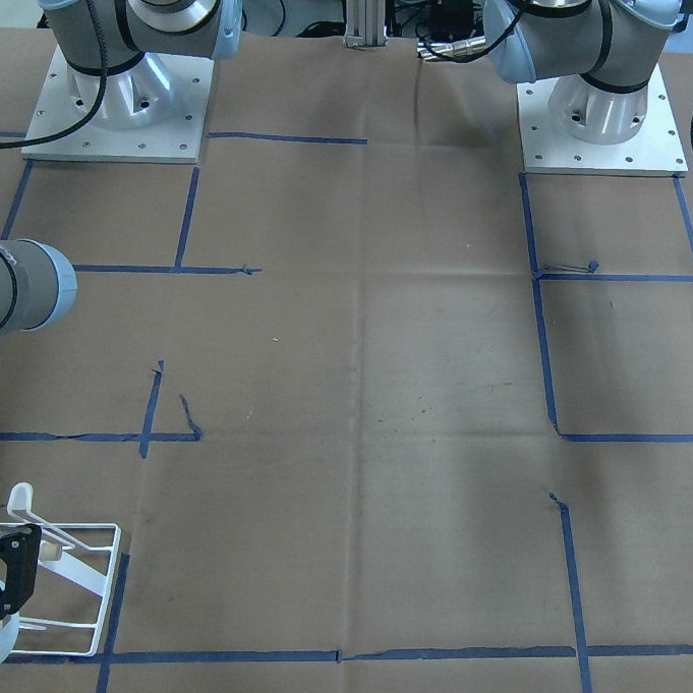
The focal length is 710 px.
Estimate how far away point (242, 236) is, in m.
0.996
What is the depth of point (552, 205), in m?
1.045
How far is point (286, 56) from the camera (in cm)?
117.4
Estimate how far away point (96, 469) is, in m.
0.821
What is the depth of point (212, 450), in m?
0.836
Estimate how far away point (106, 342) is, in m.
0.903
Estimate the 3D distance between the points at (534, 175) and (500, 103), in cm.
14.9
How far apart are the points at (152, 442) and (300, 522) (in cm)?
20.4
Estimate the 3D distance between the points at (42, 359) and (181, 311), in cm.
17.7
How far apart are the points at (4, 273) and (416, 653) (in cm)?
53.1
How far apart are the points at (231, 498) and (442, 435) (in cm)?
25.6
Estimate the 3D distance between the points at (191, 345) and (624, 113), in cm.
71.2
